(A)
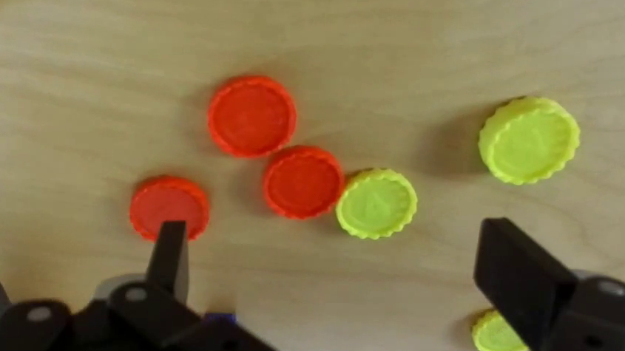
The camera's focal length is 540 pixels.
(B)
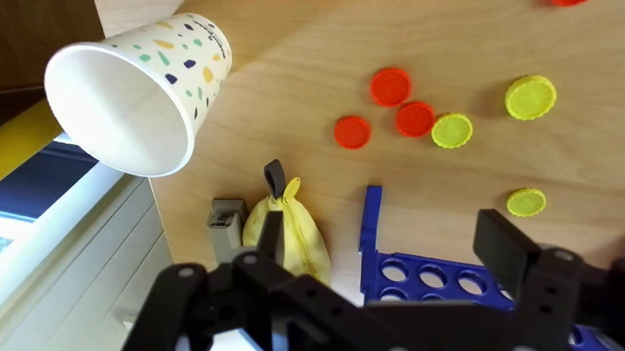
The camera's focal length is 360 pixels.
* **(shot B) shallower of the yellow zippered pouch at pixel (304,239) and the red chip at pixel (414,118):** the red chip
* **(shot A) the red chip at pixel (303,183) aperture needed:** 3 centimetres
